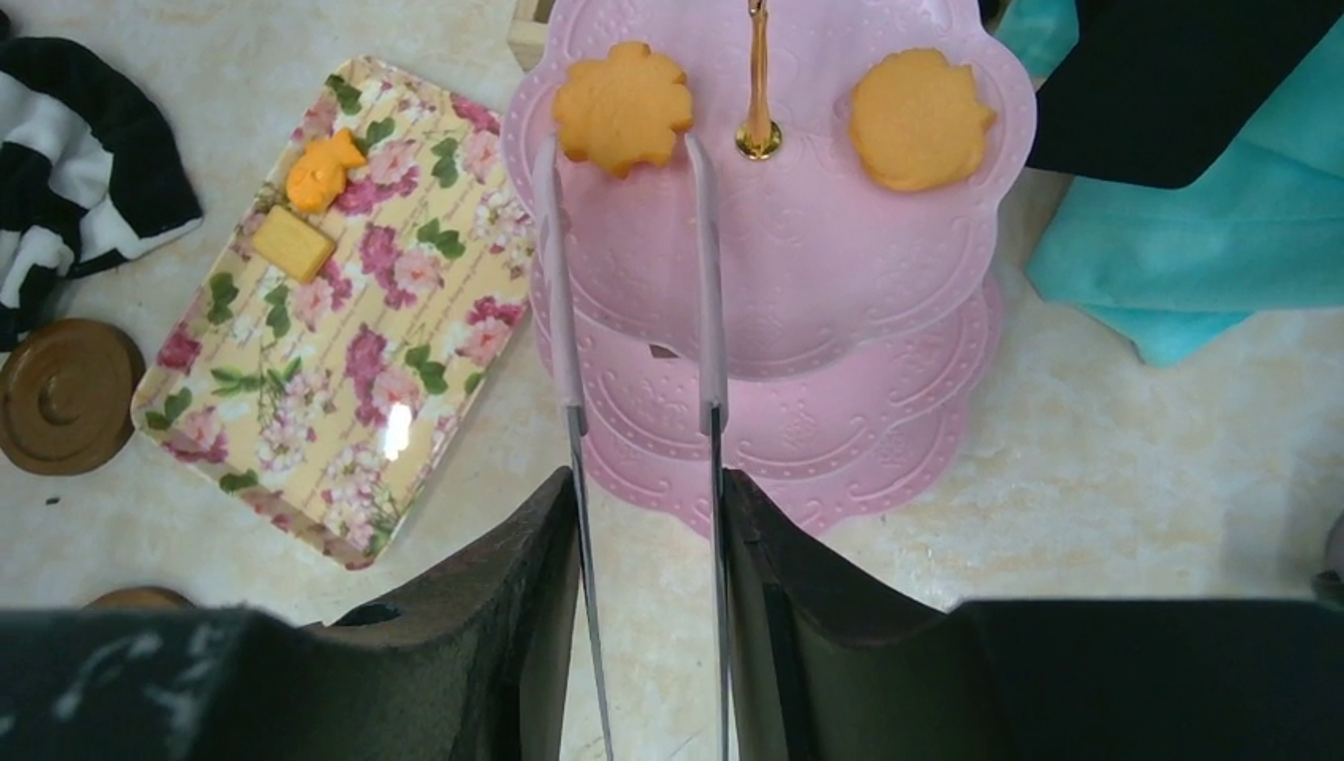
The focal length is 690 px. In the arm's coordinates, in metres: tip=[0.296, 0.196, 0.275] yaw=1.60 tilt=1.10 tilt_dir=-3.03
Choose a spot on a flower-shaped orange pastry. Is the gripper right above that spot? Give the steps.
Flower-shaped orange pastry: pixel (623, 107)
Where the gripper would land: (729, 520)
Offset right in the picture: about -0.017 m
Offset up in the picture: about 0.116 m
Picture right, in the arm's axes = (cos(yaw), sin(yaw)) = (cos(1.60), sin(1.60)) = (-0.029, 1.000)
Picture up, in the arm's axes = (-sin(yaw), cos(yaw)) = (-1.000, -0.029)
Move = offset right * picture right + offset up * picture up = -0.017 * (-0.029, 1.000) + 0.116 * (-1.000, -0.029) = (-0.116, -0.020) m
Target = tip + move = (0.296, 0.196) + (-0.116, -0.020) = (0.180, 0.176) m
Distance to move = sqrt((-0.116)^2 + (-0.020)^2) = 0.118 m
Lined up (within 0.02 m)? 0.118 >= 0.02, so no
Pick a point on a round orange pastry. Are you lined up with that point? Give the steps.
Round orange pastry: pixel (921, 116)
Where the gripper would land: (729, 520)
Offset right in the picture: about 0.070 m
Offset up in the picture: about 0.105 m
Picture right, in the arm's axes = (cos(yaw), sin(yaw)) = (cos(1.60), sin(1.60)) = (-0.029, 1.000)
Picture up, in the arm's axes = (-sin(yaw), cos(yaw)) = (-1.000, -0.029)
Move = offset right * picture right + offset up * picture up = 0.070 * (-0.029, 1.000) + 0.105 * (-1.000, -0.029) = (-0.107, 0.067) m
Target = tip + move = (0.296, 0.196) + (-0.107, 0.067) = (0.189, 0.263) m
Distance to move = sqrt((-0.107)^2 + 0.067^2) = 0.126 m
Lined up (within 0.02 m)? 0.126 >= 0.02, so no
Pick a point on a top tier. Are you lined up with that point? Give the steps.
Top tier: pixel (794, 237)
Where the gripper would land: (729, 520)
Offset right in the picture: about 0.034 m
Offset up in the picture: about 0.077 m
Picture right, in the arm's axes = (cos(yaw), sin(yaw)) = (cos(1.60), sin(1.60)) = (-0.029, 1.000)
Picture up, in the arm's axes = (-sin(yaw), cos(yaw)) = (-1.000, -0.029)
Move = offset right * picture right + offset up * picture up = 0.034 * (-0.029, 1.000) + 0.077 * (-1.000, -0.029) = (-0.078, 0.032) m
Target = tip + move = (0.296, 0.196) + (-0.078, 0.032) = (0.218, 0.228) m
Distance to move = sqrt((-0.078)^2 + 0.032^2) = 0.084 m
Lined up (within 0.02 m)? 0.084 >= 0.02, so no
